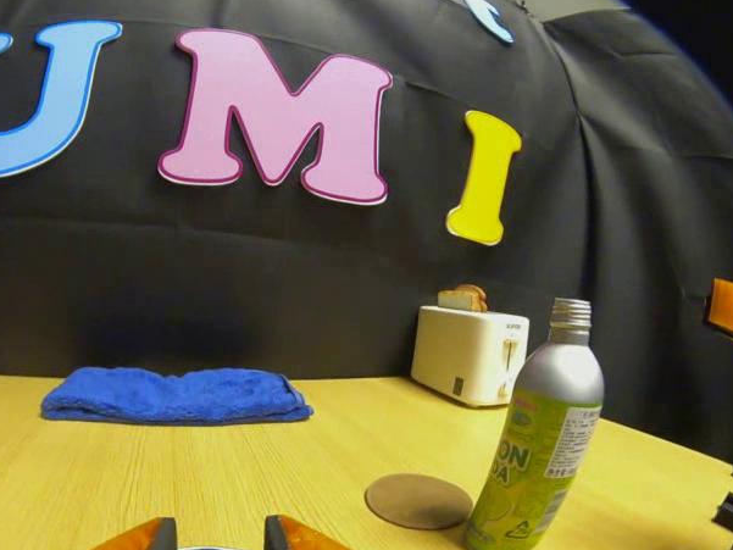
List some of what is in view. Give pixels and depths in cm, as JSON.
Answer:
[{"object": "round coaster", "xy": [418, 501], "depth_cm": 25.2}]

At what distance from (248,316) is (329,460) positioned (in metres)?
0.299

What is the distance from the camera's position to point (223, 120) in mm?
509

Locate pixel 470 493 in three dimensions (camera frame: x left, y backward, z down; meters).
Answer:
(-0.105, -0.273, 0.193)

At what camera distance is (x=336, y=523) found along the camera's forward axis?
21.0 centimetres

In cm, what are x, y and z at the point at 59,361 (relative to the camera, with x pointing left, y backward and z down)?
(43.8, -41.6, 13.3)

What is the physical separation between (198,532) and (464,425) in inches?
14.81

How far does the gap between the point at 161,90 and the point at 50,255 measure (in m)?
0.325

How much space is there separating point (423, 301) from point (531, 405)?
49.4 cm

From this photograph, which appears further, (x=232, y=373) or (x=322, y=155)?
(x=322, y=155)

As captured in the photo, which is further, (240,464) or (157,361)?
(157,361)

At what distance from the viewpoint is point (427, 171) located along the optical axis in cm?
67.6

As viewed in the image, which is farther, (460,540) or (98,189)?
(98,189)

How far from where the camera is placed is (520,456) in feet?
0.633

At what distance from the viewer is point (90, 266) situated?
431 millimetres

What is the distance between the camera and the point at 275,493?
0.243 m

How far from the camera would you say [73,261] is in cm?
41.7

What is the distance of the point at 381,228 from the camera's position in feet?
2.100
